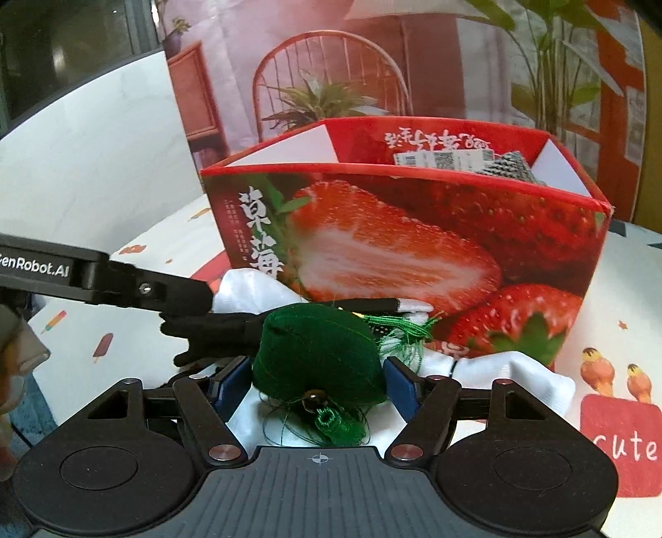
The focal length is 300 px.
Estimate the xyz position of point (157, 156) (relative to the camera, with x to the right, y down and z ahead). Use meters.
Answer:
(-0.630, -0.529, 1.040)

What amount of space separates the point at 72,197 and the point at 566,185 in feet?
4.594

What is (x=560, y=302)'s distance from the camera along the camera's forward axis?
14.6 cm

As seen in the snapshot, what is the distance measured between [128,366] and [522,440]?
30.1 centimetres

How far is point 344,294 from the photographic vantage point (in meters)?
0.246

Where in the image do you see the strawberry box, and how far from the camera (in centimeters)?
(397, 232), 18.6 centimeters

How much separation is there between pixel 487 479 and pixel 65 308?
53.7 centimetres

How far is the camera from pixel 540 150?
259 mm

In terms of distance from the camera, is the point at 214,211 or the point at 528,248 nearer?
the point at 528,248

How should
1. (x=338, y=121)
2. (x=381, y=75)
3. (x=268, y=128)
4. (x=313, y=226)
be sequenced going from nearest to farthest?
1. (x=313, y=226)
2. (x=338, y=121)
3. (x=381, y=75)
4. (x=268, y=128)

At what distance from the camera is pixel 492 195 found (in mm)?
138

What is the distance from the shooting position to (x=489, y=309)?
180 mm

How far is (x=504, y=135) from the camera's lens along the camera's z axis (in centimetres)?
27.7

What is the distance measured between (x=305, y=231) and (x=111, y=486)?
0.208m

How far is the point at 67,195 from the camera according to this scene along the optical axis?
88.8 cm

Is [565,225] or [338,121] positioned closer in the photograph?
[565,225]

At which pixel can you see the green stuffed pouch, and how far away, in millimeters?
[318, 356], 124 millimeters

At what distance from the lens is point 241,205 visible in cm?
24.9

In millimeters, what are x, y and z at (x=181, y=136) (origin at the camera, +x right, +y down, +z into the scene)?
(-530, -601, 1034)
